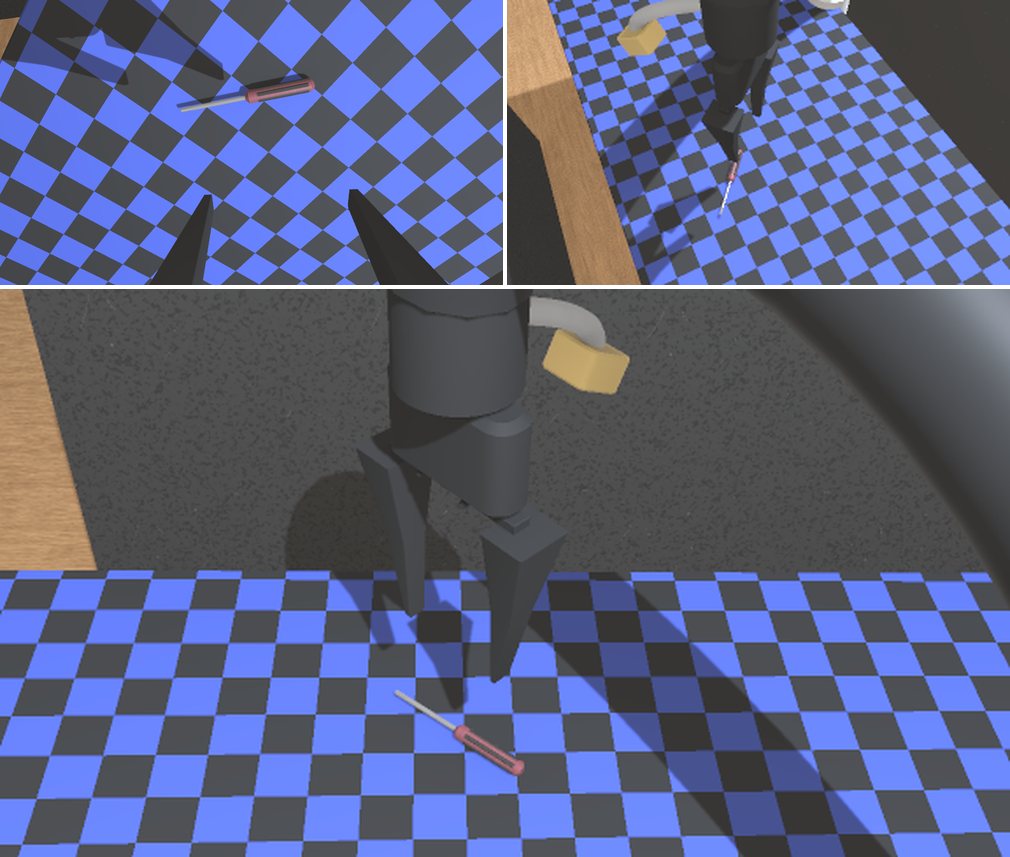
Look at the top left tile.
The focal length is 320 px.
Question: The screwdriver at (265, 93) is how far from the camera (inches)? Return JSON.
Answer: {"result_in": 9.7}

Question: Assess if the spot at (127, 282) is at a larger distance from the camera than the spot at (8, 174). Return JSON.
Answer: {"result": true}

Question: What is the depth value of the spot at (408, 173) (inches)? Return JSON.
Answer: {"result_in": 11.6}

